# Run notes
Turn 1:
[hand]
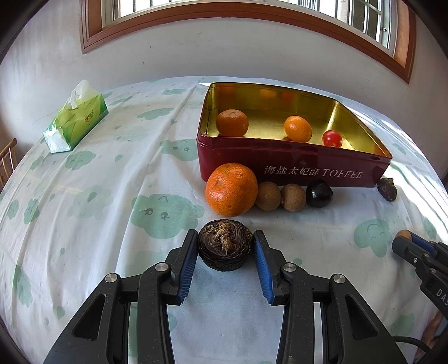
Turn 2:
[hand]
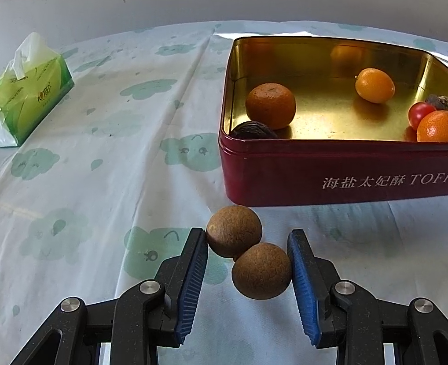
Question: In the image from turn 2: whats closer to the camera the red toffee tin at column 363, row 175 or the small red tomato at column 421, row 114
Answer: The red toffee tin.

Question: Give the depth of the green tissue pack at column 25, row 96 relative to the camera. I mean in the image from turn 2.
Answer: 24.5 centimetres.

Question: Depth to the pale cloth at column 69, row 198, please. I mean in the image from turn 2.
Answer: 18.8 centimetres.

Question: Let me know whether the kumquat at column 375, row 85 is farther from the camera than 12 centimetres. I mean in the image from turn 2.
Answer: Yes.

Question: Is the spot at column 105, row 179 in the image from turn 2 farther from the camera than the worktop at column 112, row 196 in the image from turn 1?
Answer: Yes.

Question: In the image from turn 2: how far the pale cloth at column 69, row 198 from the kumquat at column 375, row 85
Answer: 28.6 centimetres.

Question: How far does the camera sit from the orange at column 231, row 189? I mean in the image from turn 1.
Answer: 11.9 centimetres.

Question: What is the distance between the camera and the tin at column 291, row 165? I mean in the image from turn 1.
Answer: 14.4 centimetres.

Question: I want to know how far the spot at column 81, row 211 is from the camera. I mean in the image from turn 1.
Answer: 13.5 centimetres.

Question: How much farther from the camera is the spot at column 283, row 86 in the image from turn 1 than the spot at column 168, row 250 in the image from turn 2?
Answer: 24.4 centimetres.

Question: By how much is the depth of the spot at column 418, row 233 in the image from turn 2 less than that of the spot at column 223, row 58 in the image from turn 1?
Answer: 34.5 centimetres.

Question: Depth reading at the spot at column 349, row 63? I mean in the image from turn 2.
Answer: 25.6 centimetres.

